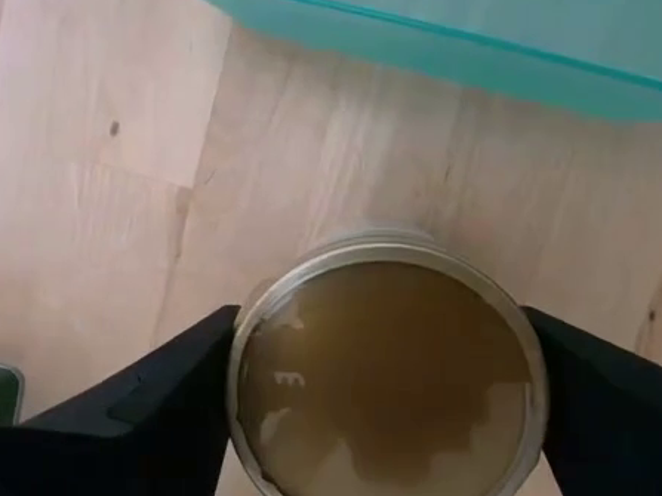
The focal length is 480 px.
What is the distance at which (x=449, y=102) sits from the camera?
184 millimetres

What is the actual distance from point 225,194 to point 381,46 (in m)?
0.08

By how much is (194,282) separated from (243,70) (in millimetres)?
88

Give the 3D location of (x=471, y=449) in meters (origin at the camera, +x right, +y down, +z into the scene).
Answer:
(0.024, 0.035, 0.082)

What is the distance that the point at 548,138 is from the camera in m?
0.18

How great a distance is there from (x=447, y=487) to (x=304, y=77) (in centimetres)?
15.3

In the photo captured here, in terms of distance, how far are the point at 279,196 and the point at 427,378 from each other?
0.13m

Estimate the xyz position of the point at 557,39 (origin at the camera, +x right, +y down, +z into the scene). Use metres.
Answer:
(0.084, -0.078, 0.178)

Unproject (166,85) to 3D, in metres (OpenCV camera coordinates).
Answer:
(-0.066, -0.065, 0.191)

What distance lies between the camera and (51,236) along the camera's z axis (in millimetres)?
202

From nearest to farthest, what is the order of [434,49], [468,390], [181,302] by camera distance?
[468,390]
[434,49]
[181,302]

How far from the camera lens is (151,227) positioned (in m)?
0.20

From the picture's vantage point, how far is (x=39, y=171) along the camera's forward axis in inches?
7.84

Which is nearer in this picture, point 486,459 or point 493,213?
point 486,459

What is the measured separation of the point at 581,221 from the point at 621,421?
0.13 m

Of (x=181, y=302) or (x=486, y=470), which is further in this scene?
(x=181, y=302)

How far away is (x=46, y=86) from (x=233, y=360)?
0.564 ft

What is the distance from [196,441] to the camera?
7.7cm

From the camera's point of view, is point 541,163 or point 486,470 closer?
point 486,470

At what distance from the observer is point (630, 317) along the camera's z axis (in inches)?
7.40

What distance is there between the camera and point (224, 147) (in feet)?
0.63

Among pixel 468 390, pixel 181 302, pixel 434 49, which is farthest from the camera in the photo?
pixel 181 302

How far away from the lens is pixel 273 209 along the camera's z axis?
194 millimetres
